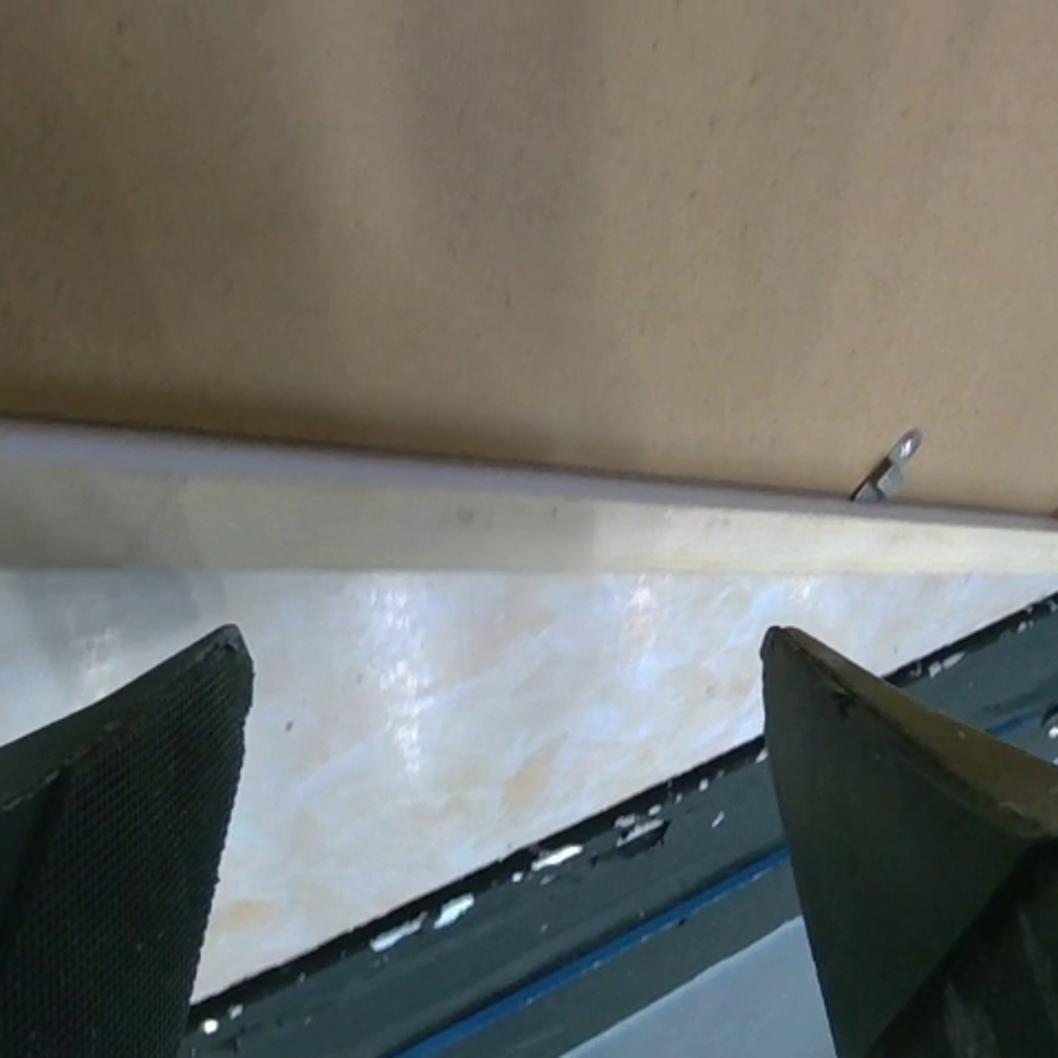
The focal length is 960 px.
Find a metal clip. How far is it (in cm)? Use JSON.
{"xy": [884, 483], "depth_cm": 24.1}
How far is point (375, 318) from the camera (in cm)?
14.4
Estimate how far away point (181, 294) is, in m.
0.13
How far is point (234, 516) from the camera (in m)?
0.15
